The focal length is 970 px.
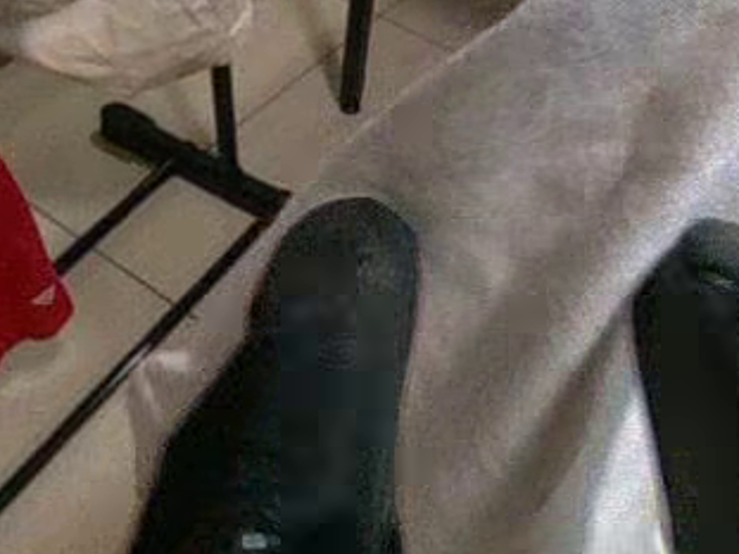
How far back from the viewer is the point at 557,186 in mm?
95

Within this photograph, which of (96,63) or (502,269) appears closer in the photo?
(502,269)

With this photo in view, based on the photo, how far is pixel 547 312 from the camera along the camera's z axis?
0.326 ft

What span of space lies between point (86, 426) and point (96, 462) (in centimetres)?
3.5

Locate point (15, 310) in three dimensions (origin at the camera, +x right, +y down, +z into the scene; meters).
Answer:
(-0.248, 0.022, 0.698)

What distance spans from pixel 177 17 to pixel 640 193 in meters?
0.619

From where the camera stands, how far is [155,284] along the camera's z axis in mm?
977

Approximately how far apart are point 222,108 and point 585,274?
0.882 m

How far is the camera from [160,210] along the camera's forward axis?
1.033 m

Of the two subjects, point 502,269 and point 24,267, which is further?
point 24,267

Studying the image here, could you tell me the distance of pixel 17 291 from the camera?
681mm

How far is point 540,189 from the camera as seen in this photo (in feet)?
0.313

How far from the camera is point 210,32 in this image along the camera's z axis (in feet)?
2.256

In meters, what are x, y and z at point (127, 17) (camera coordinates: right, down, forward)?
(-0.164, -0.176, 0.650)

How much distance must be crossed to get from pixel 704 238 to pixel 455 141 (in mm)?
26

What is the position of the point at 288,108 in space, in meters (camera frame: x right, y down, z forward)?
(-0.097, -0.202, 1.145)

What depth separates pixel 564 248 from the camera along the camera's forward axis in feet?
0.314

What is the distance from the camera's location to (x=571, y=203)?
96mm
